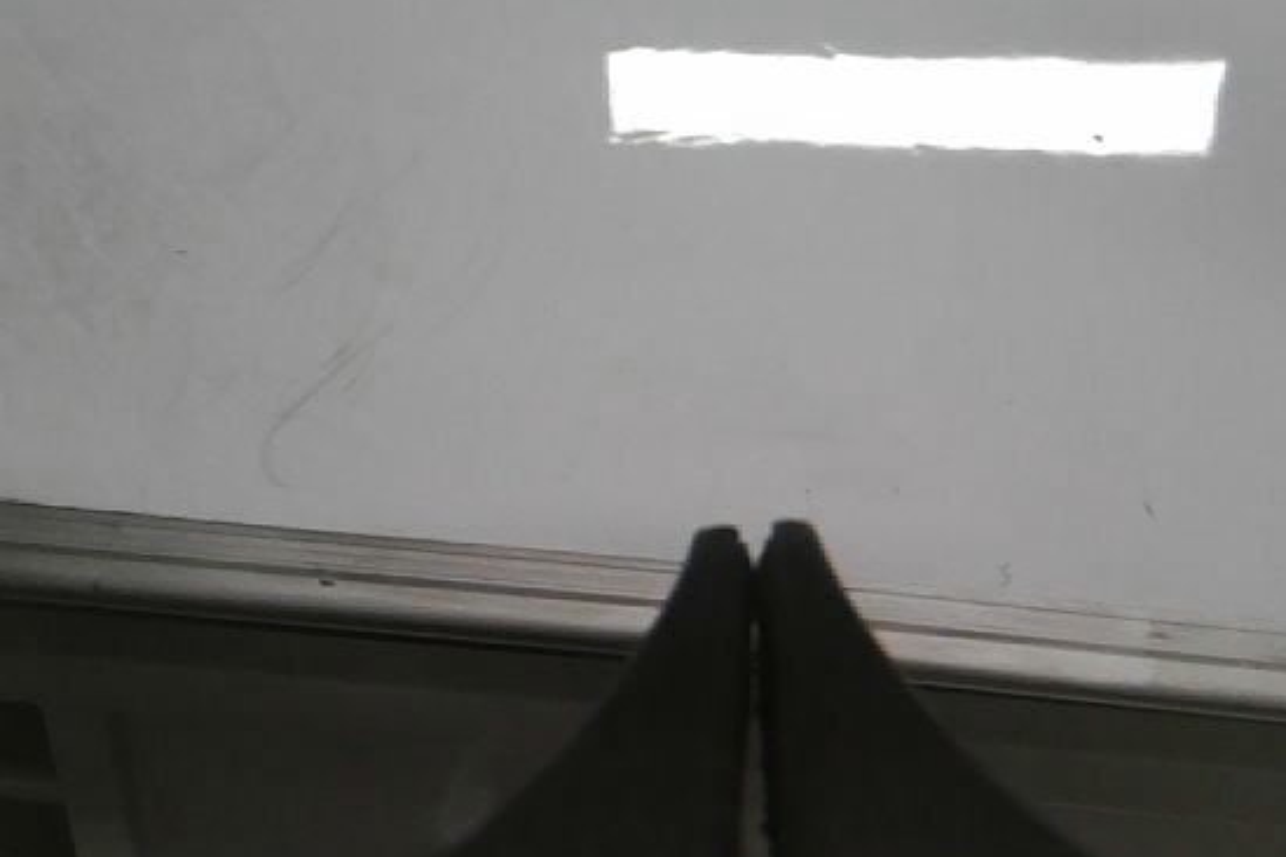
What is the length of the long ceiling light at its widest or tallest, whichever is longer?
A. 16.3 cm
B. 7.6 cm
C. 5.2 cm
D. 11.2 cm
=> A. 16.3 cm
